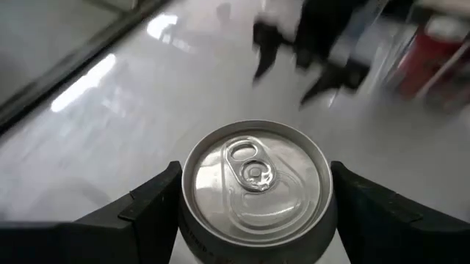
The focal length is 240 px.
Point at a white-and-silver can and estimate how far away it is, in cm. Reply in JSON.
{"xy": [258, 206], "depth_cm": 8.5}
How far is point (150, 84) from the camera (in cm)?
48.8
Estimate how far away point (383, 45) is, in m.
0.544
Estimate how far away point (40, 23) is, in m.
2.109
